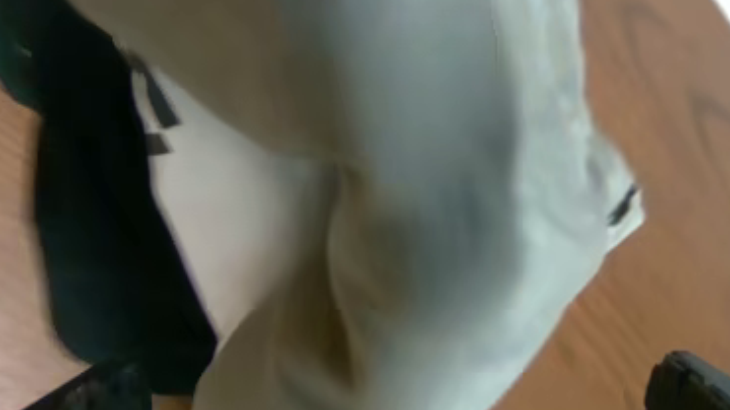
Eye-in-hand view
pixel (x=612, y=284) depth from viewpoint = 44.8cm
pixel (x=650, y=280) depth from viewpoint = 47.0cm
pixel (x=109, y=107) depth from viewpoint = 26.6cm
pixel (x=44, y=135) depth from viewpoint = 25.7cm
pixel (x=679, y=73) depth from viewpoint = 49.1cm
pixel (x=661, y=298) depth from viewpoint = 47.9cm
